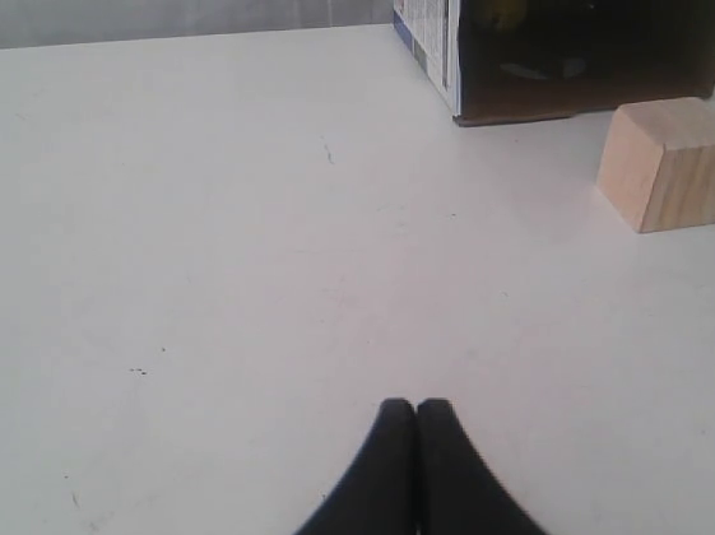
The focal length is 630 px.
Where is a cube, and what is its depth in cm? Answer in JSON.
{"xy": [676, 158], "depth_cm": 42.7}
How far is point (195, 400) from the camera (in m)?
0.326
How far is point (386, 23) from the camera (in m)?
0.869
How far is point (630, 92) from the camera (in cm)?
62.1
